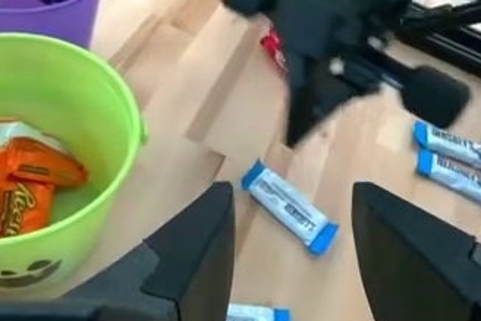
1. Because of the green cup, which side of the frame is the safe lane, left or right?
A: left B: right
B
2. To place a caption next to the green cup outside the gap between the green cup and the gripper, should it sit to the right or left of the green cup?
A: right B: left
B
